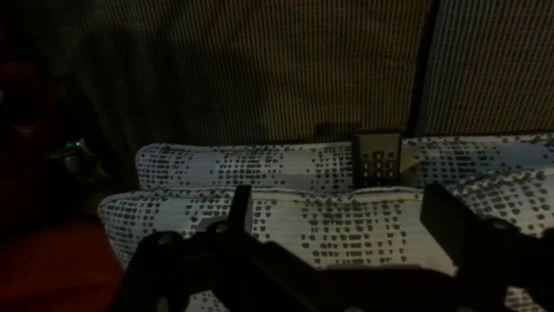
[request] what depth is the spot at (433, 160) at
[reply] 34 cm
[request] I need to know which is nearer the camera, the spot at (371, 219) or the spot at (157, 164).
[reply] the spot at (371, 219)
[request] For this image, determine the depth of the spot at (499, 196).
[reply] 26 cm
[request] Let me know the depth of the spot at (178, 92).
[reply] 41 cm
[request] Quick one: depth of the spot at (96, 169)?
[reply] 46 cm
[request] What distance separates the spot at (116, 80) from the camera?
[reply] 42 cm
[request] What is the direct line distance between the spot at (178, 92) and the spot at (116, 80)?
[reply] 8 cm
